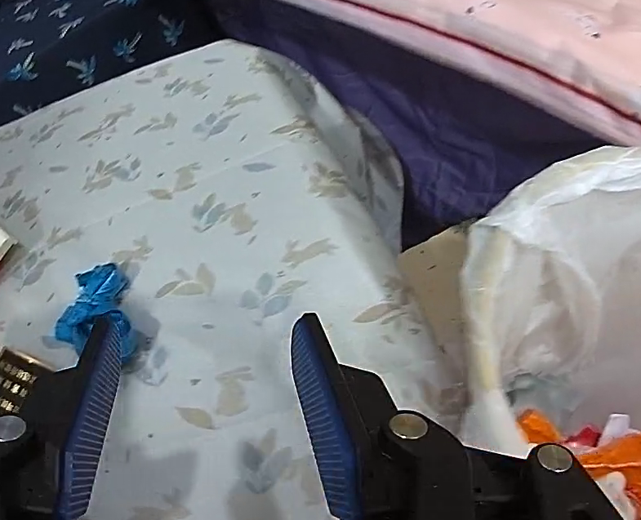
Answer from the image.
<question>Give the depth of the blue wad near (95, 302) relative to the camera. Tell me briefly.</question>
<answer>Estimated at 24.8 centimeters.</answer>
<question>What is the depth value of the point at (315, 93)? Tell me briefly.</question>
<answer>49.5 centimeters from the camera.</answer>
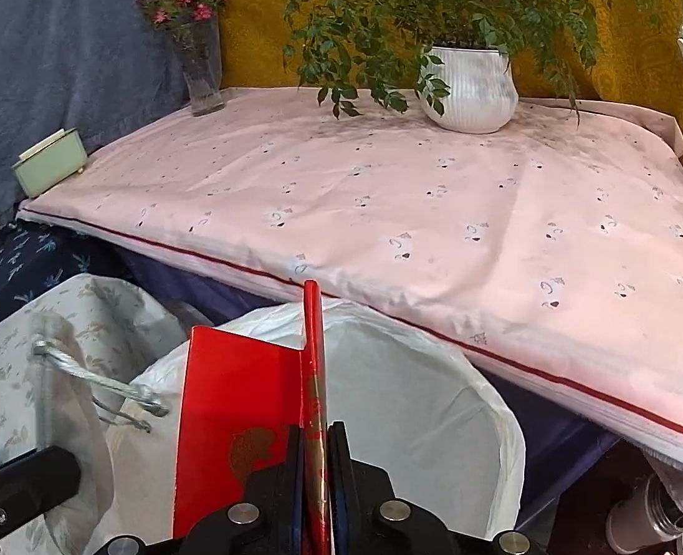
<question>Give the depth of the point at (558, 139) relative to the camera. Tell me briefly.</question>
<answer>Estimated at 51.7 centimeters.</answer>
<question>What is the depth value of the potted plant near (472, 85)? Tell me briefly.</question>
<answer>48.4 centimeters from the camera.</answer>
